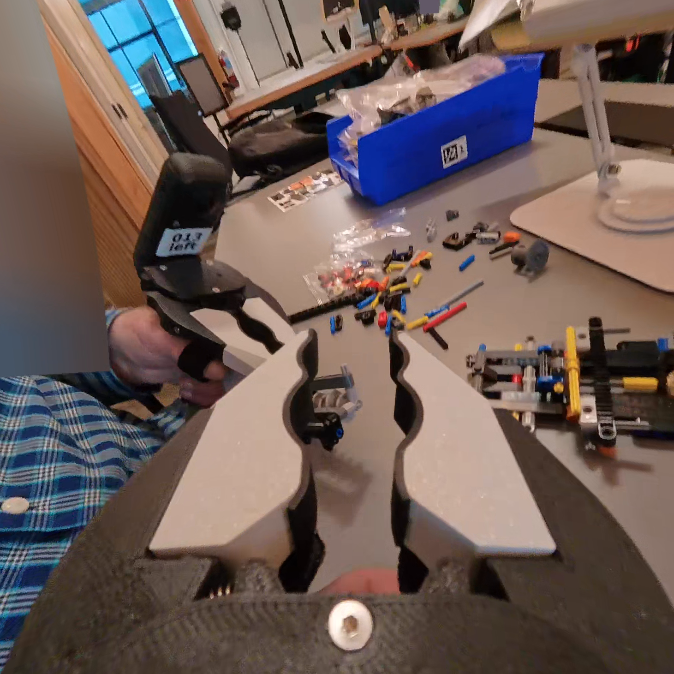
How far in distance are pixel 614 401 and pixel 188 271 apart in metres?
0.309

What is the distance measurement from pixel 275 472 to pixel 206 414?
0.027 metres

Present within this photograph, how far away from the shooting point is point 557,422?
0.222 metres

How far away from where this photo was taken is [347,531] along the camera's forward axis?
21.5 centimetres

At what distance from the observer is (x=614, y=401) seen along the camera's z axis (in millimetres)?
209

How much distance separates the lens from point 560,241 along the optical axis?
1.180 feet

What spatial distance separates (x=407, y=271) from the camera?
42.2cm

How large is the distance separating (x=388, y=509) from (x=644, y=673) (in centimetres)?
18.4

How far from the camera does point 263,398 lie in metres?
0.095

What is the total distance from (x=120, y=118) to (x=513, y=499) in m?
5.932

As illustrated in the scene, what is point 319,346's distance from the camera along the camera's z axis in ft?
1.221

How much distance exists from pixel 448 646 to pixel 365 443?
0.220m

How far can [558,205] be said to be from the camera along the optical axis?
412 millimetres

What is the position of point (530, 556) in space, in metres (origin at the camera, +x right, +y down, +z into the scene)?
(0.032, 0.037, 0.057)

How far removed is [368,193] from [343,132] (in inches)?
7.10

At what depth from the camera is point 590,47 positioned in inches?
12.44

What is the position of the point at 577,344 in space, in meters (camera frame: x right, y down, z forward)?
(0.158, 0.006, 0.237)

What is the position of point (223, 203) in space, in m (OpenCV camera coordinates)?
(-0.083, -0.096, 0.288)
